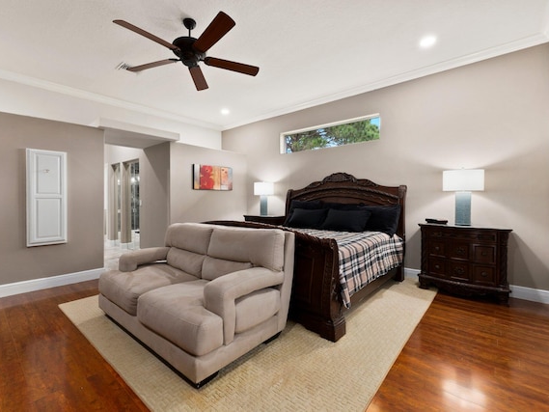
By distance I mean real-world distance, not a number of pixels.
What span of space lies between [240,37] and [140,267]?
277cm

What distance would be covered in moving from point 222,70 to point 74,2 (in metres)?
1.76

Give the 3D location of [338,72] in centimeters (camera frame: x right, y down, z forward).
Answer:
(91, -192, 387)

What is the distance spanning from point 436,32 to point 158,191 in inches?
193

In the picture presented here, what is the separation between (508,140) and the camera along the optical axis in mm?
3291

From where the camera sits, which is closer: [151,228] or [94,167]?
[94,167]

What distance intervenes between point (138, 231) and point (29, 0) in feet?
16.1

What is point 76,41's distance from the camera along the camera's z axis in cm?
298

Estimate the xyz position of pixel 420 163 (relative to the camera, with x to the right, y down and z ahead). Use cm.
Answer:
(209, -61, 392)

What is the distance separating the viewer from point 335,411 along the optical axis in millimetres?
1494

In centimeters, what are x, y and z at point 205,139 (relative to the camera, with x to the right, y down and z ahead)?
(-170, -162, 637)

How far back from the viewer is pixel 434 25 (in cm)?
285

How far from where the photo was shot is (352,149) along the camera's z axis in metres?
4.56

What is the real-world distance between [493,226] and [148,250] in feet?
13.5

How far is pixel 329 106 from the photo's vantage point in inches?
191

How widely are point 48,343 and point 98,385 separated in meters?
0.89

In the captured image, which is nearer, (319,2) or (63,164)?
(319,2)

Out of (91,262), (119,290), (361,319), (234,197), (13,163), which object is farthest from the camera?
(234,197)

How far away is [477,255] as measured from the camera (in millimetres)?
3136

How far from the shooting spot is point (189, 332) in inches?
62.2

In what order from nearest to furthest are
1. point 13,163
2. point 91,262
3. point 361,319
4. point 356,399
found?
point 356,399
point 361,319
point 13,163
point 91,262

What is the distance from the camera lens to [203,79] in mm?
2882
